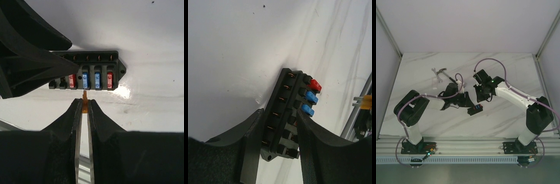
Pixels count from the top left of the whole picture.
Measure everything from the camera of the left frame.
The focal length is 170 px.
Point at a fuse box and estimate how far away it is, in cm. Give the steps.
Location: (91, 59)
Edge pixels: (87, 89), (88, 50)
Size in pixels = sqrt((88 - 87)**2 + (89 - 50)**2) = 39 px
Real size ~ 5.0 cm
Depth = focal length * real size / size in pixels = 170 * 5.0 / 39 = 21.8 cm
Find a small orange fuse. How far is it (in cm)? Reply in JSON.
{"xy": [85, 99], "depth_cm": 14.1}
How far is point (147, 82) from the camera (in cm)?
23.1
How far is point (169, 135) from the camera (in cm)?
3.3
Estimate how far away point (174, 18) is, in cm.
18.9
